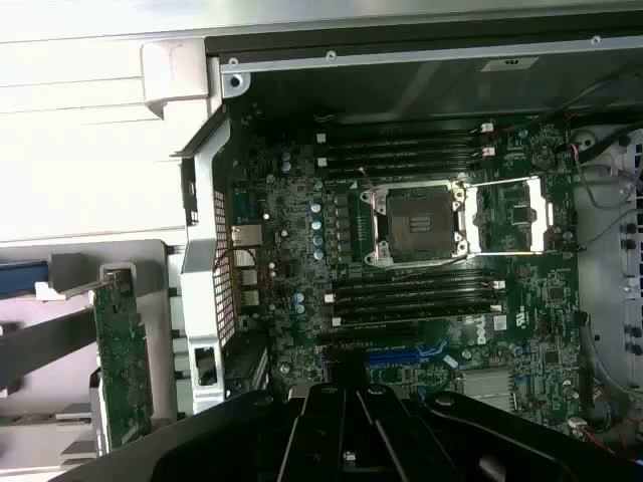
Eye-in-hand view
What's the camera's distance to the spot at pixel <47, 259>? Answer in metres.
0.324
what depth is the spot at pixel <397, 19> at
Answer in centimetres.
35.9
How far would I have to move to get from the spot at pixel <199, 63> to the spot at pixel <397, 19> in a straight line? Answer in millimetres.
238
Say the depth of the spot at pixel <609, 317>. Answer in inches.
14.7
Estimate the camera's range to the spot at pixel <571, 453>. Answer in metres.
0.080
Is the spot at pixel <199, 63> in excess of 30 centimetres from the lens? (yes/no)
no
